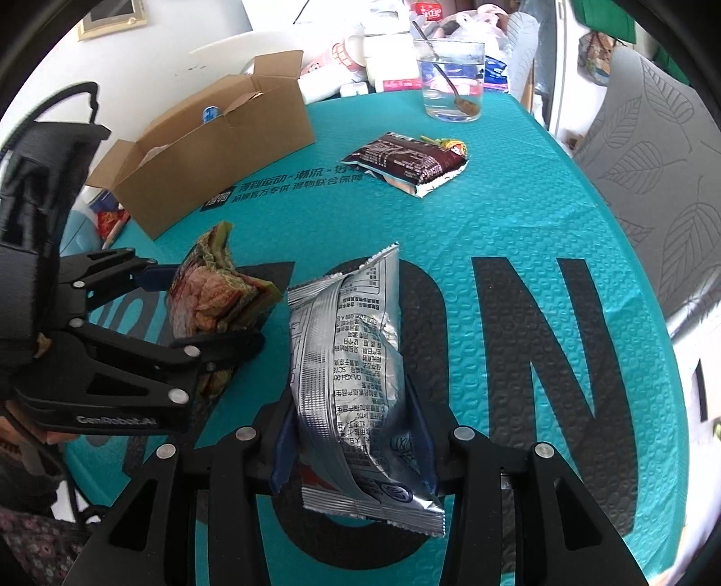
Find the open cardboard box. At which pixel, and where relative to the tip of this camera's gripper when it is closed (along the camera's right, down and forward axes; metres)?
[216,144], offset (-0.143, -0.204, 0.094)

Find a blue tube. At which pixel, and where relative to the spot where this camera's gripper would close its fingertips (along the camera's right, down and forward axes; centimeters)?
[208,112], offset (-21.4, -32.1, 15.9)

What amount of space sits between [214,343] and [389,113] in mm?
345

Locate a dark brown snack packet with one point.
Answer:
(405, 162)

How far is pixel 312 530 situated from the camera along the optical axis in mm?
97

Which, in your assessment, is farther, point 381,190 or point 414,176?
point 381,190

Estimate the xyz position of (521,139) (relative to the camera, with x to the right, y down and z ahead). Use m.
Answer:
(0.188, -0.191, 0.229)

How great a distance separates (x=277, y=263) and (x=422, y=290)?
10.0 cm

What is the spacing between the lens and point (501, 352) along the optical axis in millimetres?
124

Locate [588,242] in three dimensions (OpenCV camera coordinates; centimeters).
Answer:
(16.9, -4.7, 14.4)

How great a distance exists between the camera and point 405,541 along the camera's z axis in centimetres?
8.7

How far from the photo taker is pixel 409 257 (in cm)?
16.7

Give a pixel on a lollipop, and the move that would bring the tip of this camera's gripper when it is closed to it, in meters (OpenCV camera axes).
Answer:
[448, 143], offset (0.077, -0.174, 0.065)

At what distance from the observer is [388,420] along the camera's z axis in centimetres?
8.6

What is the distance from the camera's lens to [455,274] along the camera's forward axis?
154mm

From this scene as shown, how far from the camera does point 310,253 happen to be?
0.18 metres

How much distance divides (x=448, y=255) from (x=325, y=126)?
0.27 meters

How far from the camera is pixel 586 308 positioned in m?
0.12

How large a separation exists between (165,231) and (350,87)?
1.228 feet

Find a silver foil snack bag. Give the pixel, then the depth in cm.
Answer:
(356, 373), 8.9 cm

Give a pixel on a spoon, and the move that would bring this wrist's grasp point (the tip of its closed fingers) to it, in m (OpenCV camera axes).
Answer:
[466,107], offset (0.130, -0.272, 0.115)

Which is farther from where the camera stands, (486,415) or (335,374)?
(486,415)

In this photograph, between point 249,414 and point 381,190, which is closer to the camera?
point 249,414
